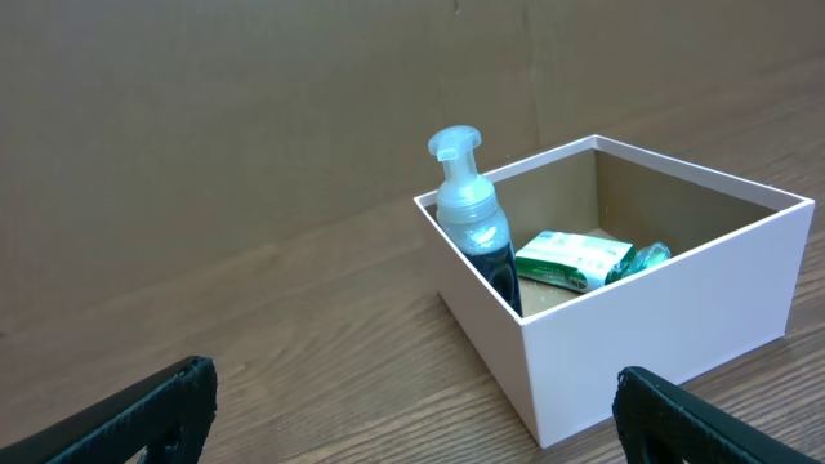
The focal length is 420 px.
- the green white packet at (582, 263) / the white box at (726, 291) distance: 11.6 cm.
